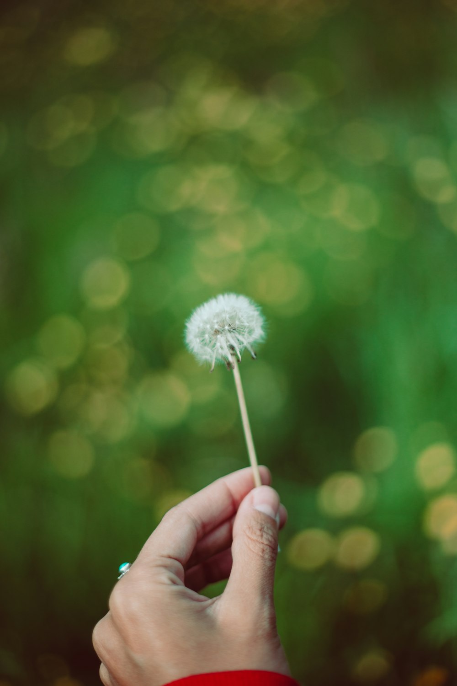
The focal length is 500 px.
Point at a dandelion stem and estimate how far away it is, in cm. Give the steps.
Pixel: (246, 422)
Edges: (233, 355), (258, 484)
Size in pixels = sqrt((258 - 233)**2 + (484 - 355)**2) = 131 px
Actual size ~ 6.1 cm
Depth = focal length * actual size / size in pixels = 500 * 6.1 / 131 = 23.3 cm
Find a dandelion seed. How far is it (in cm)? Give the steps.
Pixel: (228, 345)
Edges: (217, 296), (257, 485)
Size in pixels = sqrt((257 - 217)**2 + (485 - 296)**2) = 193 px
Actual size ~ 9.8 cm
Depth = focal length * actual size / size in pixels = 500 * 9.8 / 193 = 25.4 cm
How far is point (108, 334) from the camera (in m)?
0.33
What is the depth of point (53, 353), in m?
0.33
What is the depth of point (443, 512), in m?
0.32
